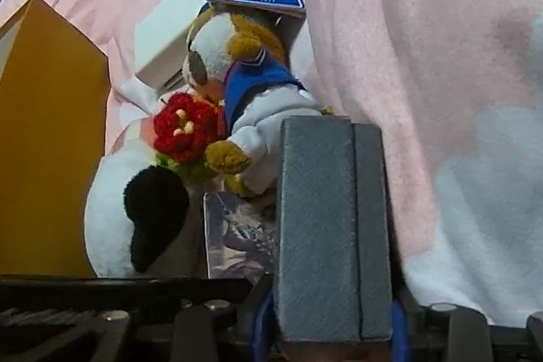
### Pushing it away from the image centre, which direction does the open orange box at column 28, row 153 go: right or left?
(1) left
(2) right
1

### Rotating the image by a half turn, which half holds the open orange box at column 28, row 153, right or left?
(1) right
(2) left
1

